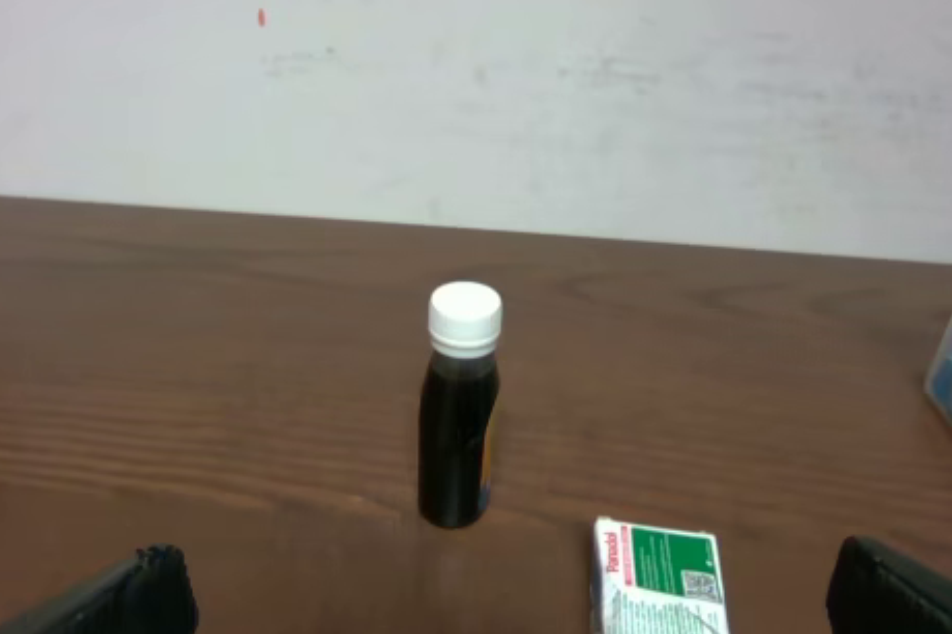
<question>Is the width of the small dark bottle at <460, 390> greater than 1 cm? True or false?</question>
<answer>True</answer>
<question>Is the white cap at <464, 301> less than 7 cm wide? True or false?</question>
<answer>True</answer>
